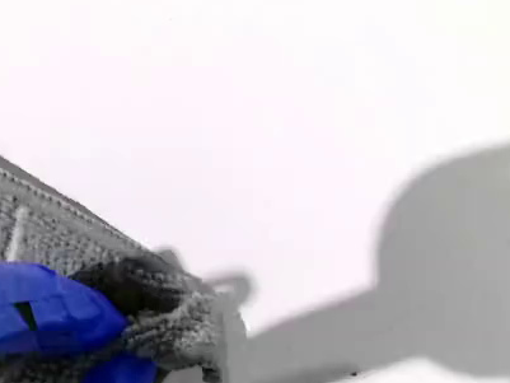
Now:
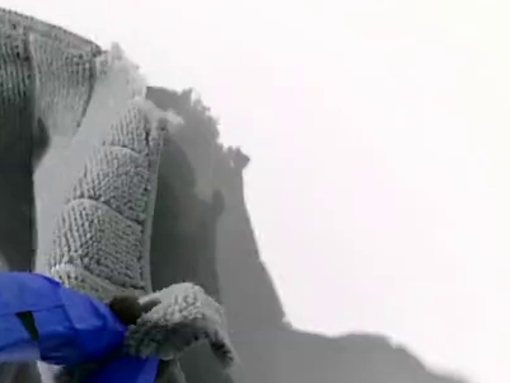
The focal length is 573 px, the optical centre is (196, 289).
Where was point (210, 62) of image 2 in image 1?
out of view
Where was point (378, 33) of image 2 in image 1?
out of view
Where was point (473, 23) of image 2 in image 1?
out of view
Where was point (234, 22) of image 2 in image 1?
out of view
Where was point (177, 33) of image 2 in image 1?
out of view
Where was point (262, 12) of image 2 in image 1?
out of view
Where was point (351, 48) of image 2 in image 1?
out of view
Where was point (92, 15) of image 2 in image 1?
out of view
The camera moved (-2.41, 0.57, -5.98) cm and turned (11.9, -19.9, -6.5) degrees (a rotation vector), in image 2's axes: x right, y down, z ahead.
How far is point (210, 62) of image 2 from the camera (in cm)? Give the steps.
Match in image 1: out of view, so can't triangulate
Depth: about 17.8 cm
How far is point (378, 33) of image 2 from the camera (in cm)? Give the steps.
Match in image 1: out of view, so can't triangulate
Depth: about 14.5 cm
